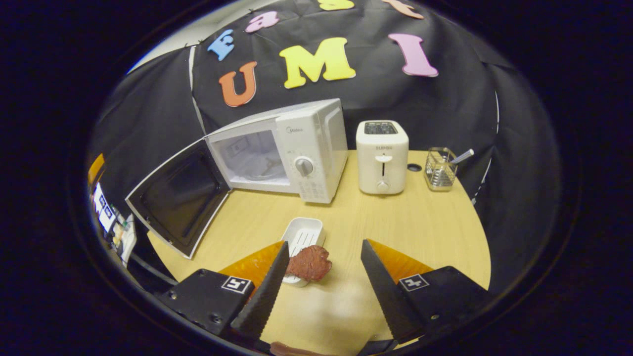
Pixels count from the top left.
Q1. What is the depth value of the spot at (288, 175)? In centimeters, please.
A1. 43.1

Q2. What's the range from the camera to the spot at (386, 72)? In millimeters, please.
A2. 499

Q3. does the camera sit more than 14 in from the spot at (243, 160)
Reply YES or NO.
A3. YES.

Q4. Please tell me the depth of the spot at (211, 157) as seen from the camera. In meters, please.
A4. 0.470

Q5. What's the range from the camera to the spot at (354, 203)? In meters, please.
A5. 0.414

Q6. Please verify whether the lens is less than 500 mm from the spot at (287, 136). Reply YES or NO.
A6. YES.

